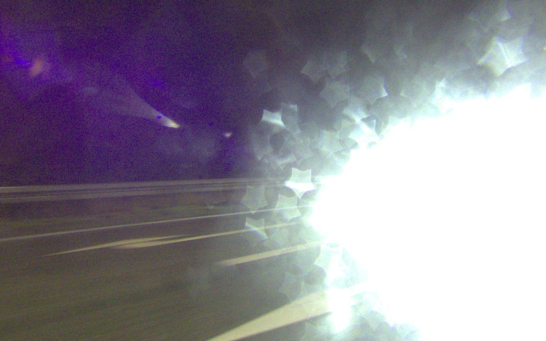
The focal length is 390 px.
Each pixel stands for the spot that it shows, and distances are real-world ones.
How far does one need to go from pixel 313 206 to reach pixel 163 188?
14.7 ft

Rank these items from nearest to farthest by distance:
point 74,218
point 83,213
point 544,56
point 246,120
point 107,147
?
point 74,218 < point 83,213 < point 107,147 < point 246,120 < point 544,56

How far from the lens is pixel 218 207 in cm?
964

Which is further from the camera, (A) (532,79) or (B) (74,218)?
(A) (532,79)

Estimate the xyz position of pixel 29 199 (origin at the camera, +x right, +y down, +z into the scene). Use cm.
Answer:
(-452, 53, 698)

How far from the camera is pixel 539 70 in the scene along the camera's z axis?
44.4 meters

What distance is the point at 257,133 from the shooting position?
1616 cm

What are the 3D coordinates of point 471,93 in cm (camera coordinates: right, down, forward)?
(2201, -831, 4365)

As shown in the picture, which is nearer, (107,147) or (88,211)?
(88,211)

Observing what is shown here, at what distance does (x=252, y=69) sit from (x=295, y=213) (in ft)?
24.5

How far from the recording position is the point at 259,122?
719 inches

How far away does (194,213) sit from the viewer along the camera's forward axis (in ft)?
29.4

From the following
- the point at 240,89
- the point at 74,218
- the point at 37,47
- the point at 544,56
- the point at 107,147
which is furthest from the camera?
the point at 544,56

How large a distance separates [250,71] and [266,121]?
394 cm

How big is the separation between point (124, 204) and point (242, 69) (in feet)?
31.4

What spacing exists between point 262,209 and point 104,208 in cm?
388

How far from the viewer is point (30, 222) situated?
692 centimetres

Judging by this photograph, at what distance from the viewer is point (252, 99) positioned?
56.3 ft

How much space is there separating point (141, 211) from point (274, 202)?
411cm

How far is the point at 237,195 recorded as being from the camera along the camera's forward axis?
38.8 feet

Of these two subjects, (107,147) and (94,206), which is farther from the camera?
(107,147)

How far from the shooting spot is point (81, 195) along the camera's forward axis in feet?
24.9

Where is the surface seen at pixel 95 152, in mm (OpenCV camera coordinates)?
(-6585, -655, 13966)
